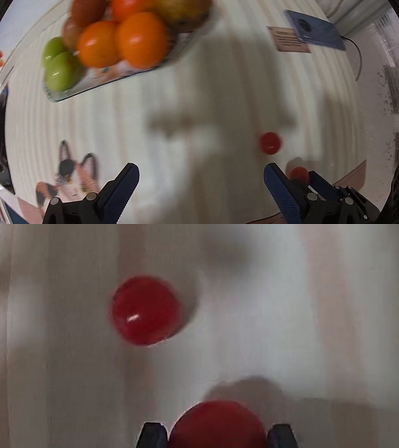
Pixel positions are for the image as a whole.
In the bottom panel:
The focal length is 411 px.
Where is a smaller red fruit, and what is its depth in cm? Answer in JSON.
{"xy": [144, 309], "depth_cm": 15.8}
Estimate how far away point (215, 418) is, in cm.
12.1
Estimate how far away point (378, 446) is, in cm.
13.1
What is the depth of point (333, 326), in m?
0.145
